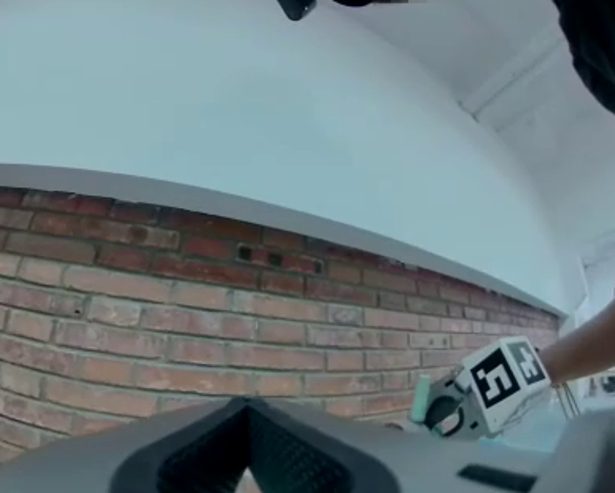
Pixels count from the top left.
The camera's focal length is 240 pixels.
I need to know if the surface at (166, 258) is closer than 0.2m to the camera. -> Nope
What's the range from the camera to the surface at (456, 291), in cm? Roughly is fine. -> About 92cm
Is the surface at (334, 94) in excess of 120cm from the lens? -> Nope
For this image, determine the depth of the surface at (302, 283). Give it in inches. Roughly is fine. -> About 23in
